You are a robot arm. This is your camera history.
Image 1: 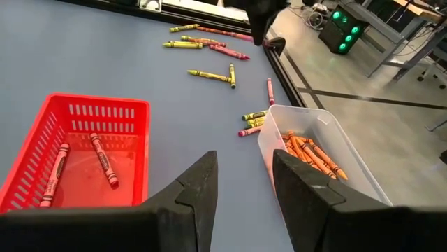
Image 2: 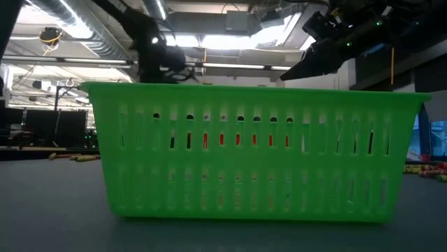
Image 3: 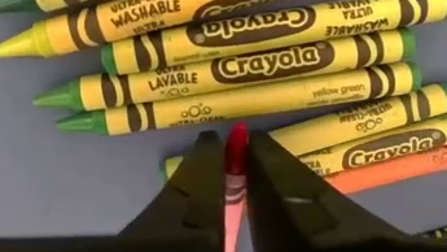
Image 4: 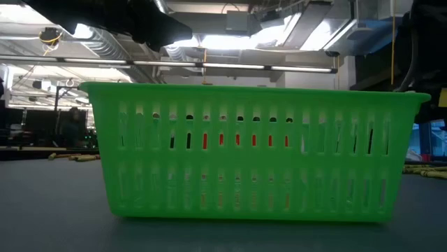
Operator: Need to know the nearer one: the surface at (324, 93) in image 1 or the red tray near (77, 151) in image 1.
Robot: red tray near (77, 151) in image 1
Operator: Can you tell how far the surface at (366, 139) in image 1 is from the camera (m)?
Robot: 1.93
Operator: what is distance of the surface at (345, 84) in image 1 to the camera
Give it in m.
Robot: 2.53
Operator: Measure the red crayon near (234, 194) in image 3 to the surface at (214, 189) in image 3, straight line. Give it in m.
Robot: 0.03
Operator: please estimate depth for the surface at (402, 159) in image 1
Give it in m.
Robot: 1.88
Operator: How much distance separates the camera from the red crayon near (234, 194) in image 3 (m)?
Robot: 0.10
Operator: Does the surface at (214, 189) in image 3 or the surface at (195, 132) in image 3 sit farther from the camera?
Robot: surface at (195, 132) in image 3
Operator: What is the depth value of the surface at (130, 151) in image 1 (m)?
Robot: 0.30
